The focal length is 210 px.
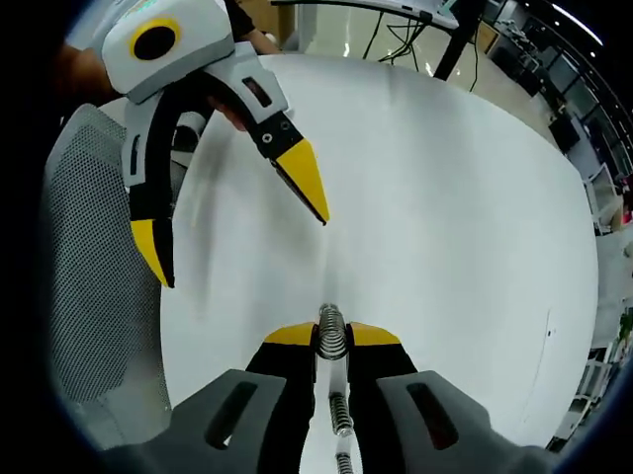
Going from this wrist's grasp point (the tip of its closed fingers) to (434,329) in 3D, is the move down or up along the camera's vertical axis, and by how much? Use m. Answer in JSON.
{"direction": "down", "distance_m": 0.032}

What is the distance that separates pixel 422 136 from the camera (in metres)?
0.23

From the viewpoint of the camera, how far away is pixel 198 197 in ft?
0.64

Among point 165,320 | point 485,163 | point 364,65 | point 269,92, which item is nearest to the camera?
point 269,92

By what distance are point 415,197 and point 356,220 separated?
0.07 meters

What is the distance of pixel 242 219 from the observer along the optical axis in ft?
0.63

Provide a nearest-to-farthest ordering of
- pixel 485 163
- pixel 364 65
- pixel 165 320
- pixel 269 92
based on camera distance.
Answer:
pixel 269 92
pixel 165 320
pixel 485 163
pixel 364 65

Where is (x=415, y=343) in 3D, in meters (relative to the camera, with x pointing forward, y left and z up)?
(0.168, -0.088, -0.104)

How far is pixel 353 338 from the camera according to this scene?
88mm

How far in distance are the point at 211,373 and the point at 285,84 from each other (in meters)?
0.38

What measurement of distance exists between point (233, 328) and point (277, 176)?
15.5 cm

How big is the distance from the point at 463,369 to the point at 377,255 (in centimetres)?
17.3

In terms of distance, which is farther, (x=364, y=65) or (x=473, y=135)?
(x=364, y=65)

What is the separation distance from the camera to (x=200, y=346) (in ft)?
0.51

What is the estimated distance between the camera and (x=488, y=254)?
19.6cm

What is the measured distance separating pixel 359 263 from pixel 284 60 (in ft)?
1.17

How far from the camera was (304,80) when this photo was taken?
25.1 centimetres

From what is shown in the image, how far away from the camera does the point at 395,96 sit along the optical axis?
25.2cm

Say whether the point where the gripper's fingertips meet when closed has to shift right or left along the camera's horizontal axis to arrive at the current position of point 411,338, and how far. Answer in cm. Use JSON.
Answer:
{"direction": "right", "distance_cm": 7.9}

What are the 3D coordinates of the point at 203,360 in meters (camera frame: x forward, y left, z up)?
(0.152, 0.119, -0.124)

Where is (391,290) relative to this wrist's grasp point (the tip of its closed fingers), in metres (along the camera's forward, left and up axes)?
(0.055, -0.057, 0.010)

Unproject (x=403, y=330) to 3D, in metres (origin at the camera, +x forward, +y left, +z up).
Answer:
(0.171, -0.073, -0.089)

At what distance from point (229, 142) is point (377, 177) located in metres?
0.18

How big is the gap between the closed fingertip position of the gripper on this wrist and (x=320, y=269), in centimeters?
6.6

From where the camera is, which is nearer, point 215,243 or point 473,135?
point 215,243

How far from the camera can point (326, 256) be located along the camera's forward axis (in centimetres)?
18.6

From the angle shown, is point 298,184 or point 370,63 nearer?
point 298,184
